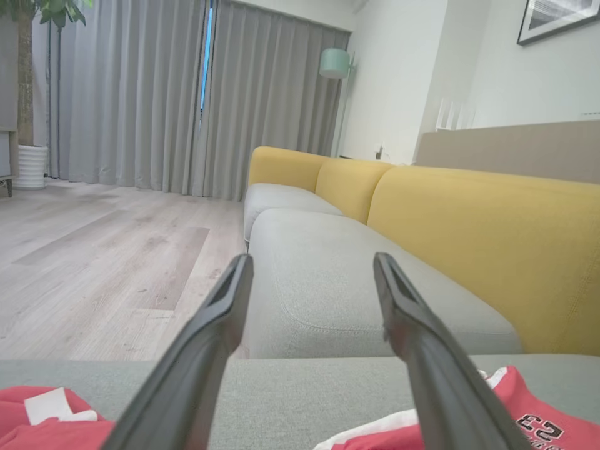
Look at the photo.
### What's the distance from my viewpoint to the surface at column 435, row 30? Tell me briefly.
Approximately 1.78 meters.

### Distance from camera: which is greater, the surface at column 87, row 132 or the surface at column 360, row 169? Tell me briefly.
It's the surface at column 87, row 132.

### The surface at column 49, row 427 or the surface at column 284, row 236, farther from camera? Tell me briefly.
The more distant is the surface at column 284, row 236.

### Camera distance of the surface at column 394, row 93? Tell me briefly.
Close to 2.23 meters.

### What is the depth value of the surface at column 397, row 51? Tell me briefly.
Depth: 2.24 meters.

